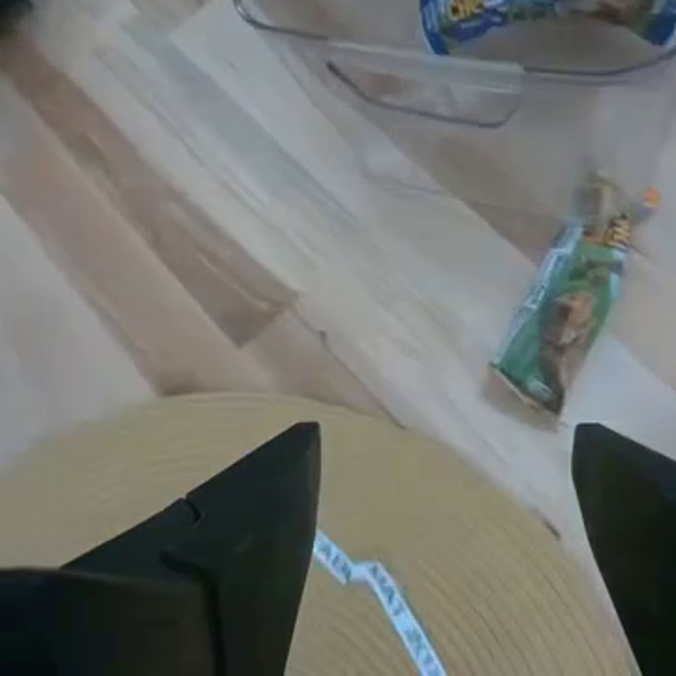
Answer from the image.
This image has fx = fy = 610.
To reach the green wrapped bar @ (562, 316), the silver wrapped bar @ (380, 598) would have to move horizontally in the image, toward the right.
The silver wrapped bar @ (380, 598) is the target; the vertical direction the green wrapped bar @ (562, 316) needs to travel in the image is down.
